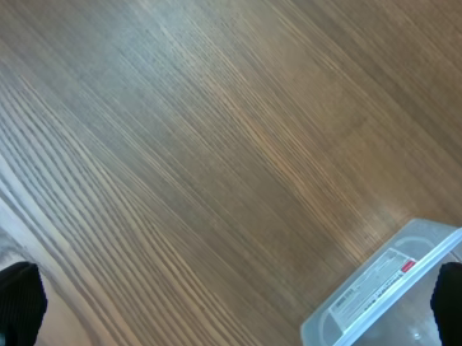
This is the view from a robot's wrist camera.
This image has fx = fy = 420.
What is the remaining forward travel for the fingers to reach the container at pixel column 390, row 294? Roughly 15.1 cm.
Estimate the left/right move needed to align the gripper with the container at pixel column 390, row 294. That's 10.9 cm to the right.
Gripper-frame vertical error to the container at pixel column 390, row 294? It's 16.7 cm down in the gripper's frame.
